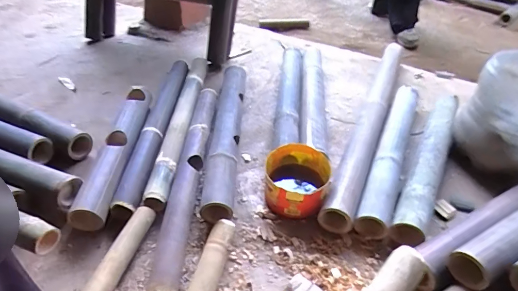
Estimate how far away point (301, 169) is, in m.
0.785
